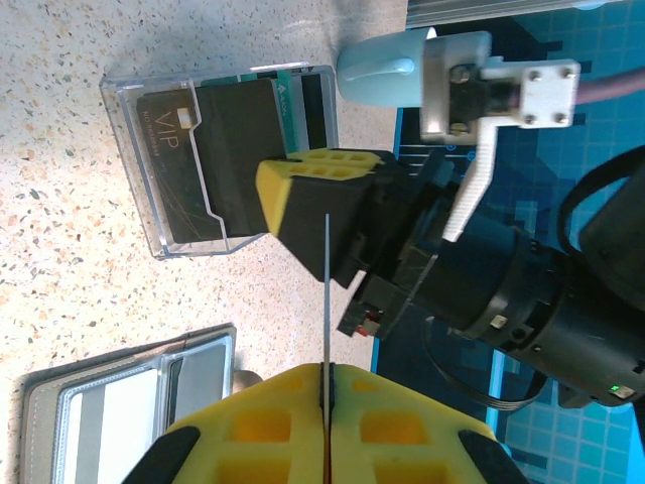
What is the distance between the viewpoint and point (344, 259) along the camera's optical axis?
0.196m

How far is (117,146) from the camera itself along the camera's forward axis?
0.215 m

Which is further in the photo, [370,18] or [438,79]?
[370,18]

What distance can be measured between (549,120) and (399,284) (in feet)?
0.263

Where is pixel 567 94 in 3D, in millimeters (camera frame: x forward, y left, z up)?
(130, -82, 49)

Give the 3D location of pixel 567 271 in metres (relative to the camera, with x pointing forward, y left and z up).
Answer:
(0.178, -0.112, -0.014)

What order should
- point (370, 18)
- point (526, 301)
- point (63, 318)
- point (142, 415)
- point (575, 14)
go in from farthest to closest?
point (575, 14), point (370, 18), point (142, 415), point (63, 318), point (526, 301)

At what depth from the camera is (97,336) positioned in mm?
215

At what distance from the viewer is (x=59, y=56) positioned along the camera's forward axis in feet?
0.601

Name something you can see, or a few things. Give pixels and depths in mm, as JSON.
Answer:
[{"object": "black card", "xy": [172, 180], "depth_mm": 224}]

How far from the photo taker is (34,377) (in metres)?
0.187

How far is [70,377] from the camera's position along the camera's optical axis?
0.643 feet

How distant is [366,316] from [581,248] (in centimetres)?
9.5

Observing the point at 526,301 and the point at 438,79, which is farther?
the point at 526,301

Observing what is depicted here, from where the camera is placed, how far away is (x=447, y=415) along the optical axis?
0.215ft

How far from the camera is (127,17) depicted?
0.212 meters

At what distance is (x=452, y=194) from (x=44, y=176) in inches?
7.53

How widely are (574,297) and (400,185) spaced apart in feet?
0.301
